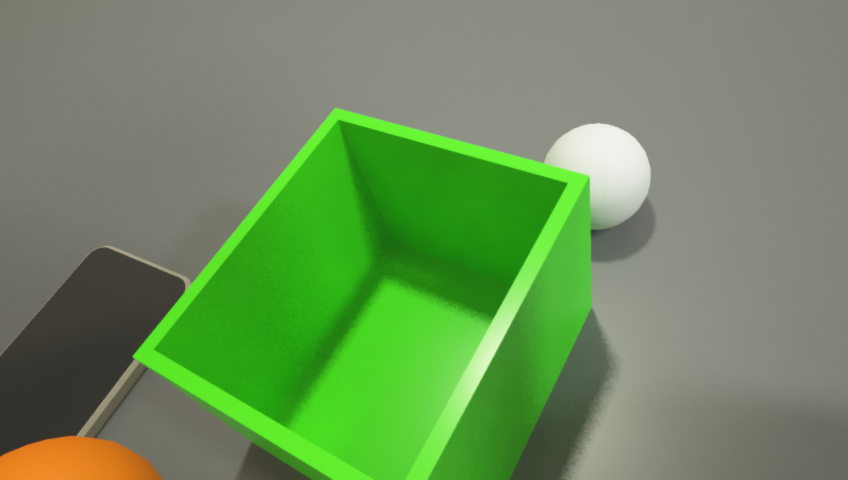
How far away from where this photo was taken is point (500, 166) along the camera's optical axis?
0.195m

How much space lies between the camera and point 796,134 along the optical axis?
272 millimetres

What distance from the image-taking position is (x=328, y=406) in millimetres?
244

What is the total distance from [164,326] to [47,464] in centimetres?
5.5

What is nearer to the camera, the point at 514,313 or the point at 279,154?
the point at 514,313

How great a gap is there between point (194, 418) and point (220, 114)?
18.8 cm

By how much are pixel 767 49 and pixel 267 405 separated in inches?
11.11

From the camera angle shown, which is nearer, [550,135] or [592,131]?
[592,131]

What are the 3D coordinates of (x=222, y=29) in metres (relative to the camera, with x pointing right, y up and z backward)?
(-0.136, 0.142, -0.424)

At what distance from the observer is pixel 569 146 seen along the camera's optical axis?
0.243 m

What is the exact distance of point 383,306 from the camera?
0.868ft

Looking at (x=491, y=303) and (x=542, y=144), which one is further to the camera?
(x=542, y=144)

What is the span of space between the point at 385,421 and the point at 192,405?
0.086 m

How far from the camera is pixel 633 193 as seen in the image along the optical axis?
23.8 cm

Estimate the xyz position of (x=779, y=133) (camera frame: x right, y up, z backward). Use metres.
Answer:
(0.155, 0.047, -0.274)

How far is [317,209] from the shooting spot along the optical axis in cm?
22.9

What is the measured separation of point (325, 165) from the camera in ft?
0.738

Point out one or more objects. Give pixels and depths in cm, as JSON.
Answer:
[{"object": "ball", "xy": [606, 169], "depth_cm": 23.4}]
